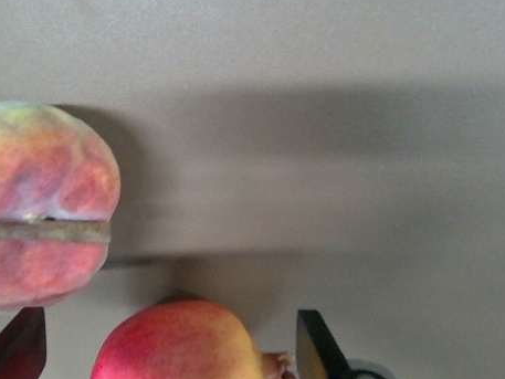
Prompt: Looking at the wrist feed, should the fingers be moved up or down to point at the peach at pixel (11, 208)? Answer in JSON.
Response: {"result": "up"}

Prompt: Looking at the wrist feed, should the fingers be moved up or down to point at the red pomegranate-like fruit at pixel (180, 374)? Answer in JSON.
Response: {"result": "down"}

Prompt: Side offset from my fingertips to the peach at pixel (11, 208) (centimeters)? Roughly is fine. Answer in JSON. Positive means left.
Response: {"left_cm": 5}

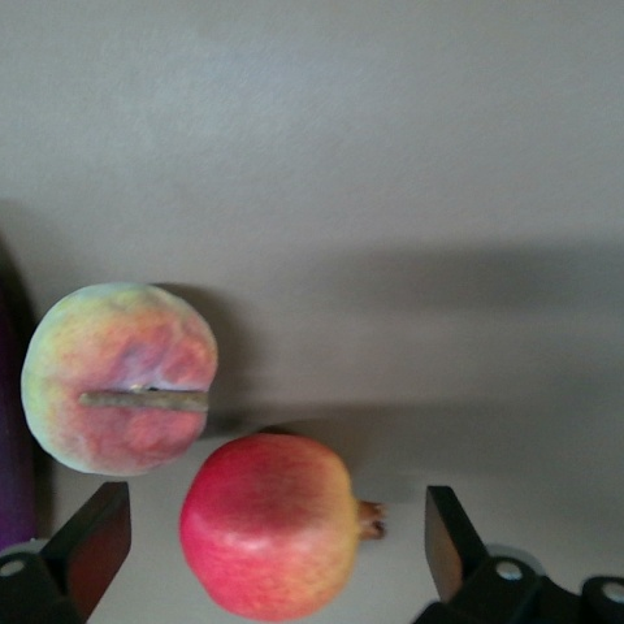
Prompt: Looking at the wrist feed, should the fingers be moved up or down to point at the pomegranate at pixel (271, 527)? Answer in JSON.
Response: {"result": "down"}

